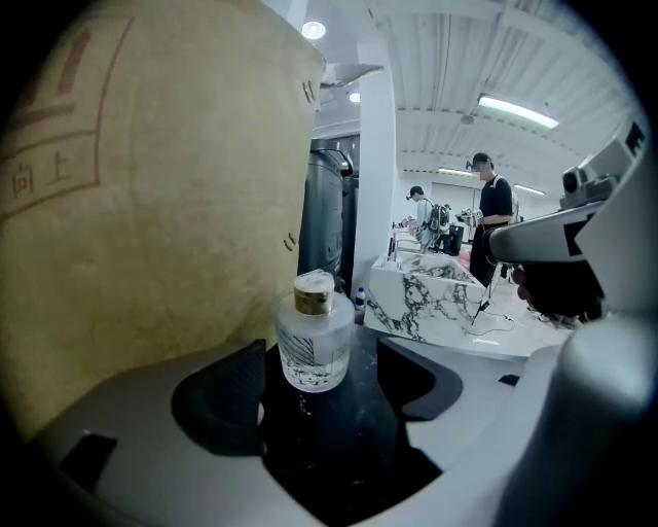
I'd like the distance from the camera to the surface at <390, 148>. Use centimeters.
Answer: ~87.8 cm
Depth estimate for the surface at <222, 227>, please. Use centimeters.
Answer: ~7.6 cm
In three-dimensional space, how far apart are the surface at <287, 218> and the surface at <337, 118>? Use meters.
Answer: ~6.193 m
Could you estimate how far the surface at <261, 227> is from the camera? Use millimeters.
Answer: ~101 mm
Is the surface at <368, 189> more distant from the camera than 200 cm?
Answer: no
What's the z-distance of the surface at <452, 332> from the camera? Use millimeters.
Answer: ~513 mm
